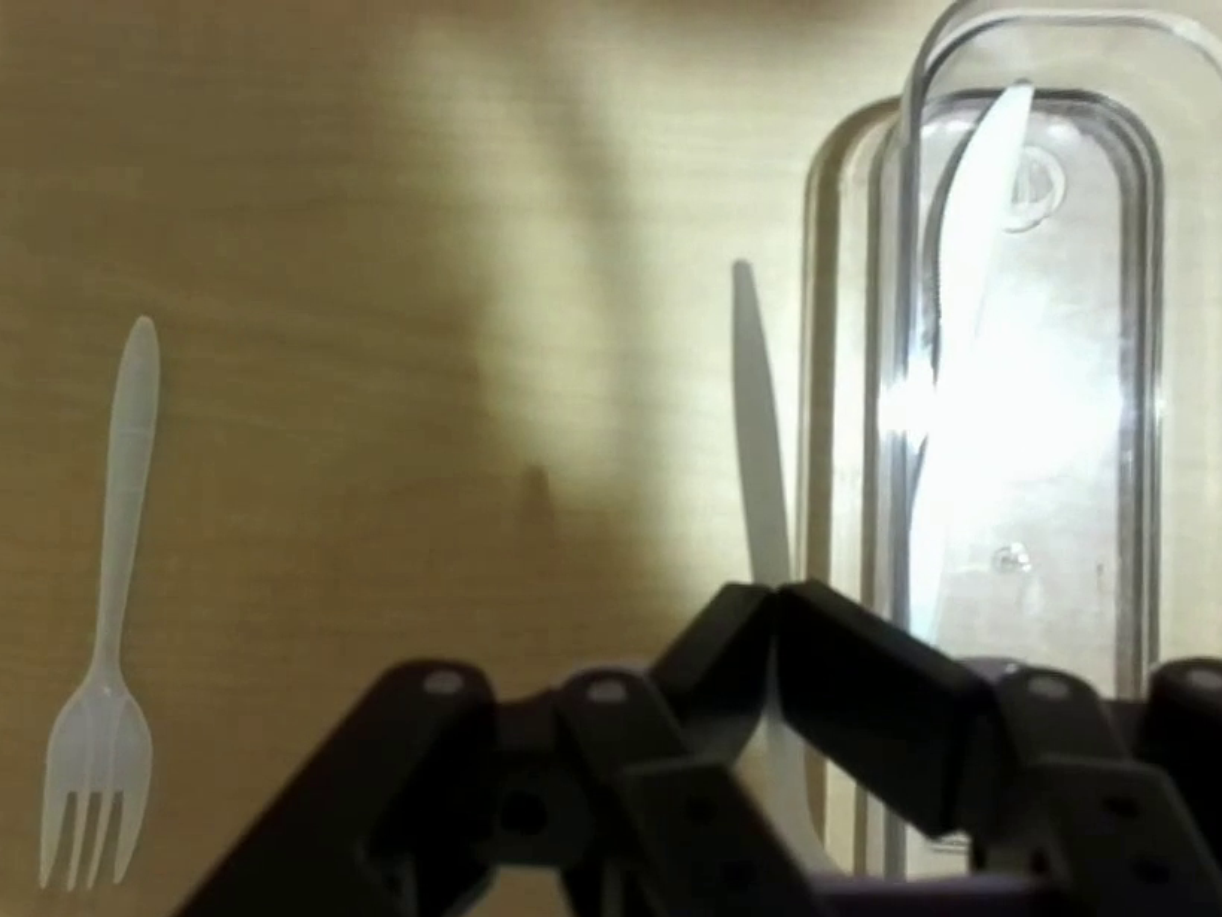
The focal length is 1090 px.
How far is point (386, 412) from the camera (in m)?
0.290
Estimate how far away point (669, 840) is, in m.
0.095
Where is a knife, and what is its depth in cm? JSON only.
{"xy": [762, 449], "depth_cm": 28.7}
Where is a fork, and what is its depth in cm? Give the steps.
Pixel: (103, 710)
Edge pixels: (86, 889), (140, 318)
Size in the image = √((140 − 86)² + (889 − 318)²) = 574 px
True size ≈ 15.2 cm
Depth = focal length × true size / size in the image = 1090 × 15.2 / 574 = 28.9 cm
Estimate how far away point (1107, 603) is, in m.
0.282
